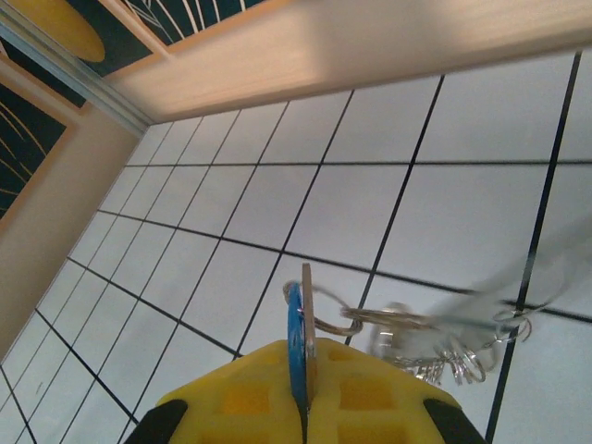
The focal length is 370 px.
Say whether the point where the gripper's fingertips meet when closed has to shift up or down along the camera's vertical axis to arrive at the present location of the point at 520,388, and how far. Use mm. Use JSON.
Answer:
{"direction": "down", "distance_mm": 53}

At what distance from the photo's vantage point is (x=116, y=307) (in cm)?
48.0

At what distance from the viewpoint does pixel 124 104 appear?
0.733 m

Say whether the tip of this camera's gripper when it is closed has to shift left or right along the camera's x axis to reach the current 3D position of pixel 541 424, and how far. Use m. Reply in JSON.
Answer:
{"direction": "right", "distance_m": 0.122}

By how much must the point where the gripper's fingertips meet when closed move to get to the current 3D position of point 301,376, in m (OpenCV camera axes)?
(-0.001, -0.008, -0.028)

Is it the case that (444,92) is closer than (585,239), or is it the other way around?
(585,239)

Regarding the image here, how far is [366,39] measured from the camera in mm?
366

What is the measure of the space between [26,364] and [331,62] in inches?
24.30

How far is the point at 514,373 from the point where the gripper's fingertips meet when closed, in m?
0.165

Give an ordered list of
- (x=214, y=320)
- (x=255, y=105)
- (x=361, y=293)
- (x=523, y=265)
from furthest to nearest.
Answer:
(x=255, y=105) → (x=214, y=320) → (x=361, y=293) → (x=523, y=265)

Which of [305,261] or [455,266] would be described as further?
[305,261]

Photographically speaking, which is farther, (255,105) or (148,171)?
(148,171)

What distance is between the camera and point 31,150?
65.5 centimetres

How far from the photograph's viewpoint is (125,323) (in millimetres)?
448

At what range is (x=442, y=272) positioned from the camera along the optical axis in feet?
0.819

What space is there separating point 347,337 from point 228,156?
313 millimetres

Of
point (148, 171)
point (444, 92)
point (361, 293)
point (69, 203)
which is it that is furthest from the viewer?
point (69, 203)

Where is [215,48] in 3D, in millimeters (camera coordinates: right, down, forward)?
(-106, -233, 478)

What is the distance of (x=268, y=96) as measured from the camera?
0.512m

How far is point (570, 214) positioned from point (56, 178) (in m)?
0.777

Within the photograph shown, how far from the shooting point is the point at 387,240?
0.287 metres

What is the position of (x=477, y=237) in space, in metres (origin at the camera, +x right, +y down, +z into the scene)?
(0.123, 0.008, 0.246)

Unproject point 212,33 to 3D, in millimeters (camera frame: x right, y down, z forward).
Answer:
(-104, -240, 454)

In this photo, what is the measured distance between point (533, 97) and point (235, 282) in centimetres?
29.9

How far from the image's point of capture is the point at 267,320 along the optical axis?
319 mm

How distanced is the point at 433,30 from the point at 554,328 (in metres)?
0.265

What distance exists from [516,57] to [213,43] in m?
0.350
